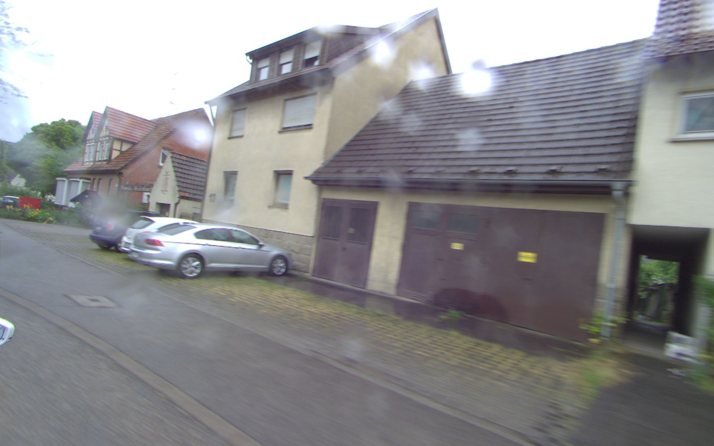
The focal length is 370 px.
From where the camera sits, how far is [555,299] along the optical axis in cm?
773

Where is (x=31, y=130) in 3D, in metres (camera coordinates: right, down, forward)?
(-40.77, -12.31, 45.73)

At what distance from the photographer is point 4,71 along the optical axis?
13.7 meters

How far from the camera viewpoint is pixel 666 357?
6.66m

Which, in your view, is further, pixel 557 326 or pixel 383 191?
pixel 383 191

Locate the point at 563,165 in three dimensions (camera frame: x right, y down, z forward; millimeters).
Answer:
(4406, -1409, 7906)

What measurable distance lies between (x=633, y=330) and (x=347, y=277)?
7611 mm

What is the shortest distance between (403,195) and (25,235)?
16740 mm

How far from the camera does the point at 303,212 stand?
13025 mm

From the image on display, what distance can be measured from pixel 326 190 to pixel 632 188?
8388 millimetres

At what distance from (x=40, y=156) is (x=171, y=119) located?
2317 cm

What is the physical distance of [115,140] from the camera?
28552mm

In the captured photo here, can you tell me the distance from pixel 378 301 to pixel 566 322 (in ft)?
14.4

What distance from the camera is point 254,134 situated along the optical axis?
15.5 m

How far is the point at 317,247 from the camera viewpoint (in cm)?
1243

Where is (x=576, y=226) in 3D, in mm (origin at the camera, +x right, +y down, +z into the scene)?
(4517, -126, 7619)

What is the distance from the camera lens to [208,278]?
10042 millimetres

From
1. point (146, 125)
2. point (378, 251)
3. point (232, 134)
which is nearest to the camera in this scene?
point (378, 251)

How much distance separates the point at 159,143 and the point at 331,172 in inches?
830

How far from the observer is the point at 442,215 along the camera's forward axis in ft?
31.4

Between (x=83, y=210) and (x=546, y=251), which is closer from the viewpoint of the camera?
(x=546, y=251)

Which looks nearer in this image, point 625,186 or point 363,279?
point 625,186

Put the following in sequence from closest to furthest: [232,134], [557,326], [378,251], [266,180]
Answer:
[557,326], [378,251], [266,180], [232,134]
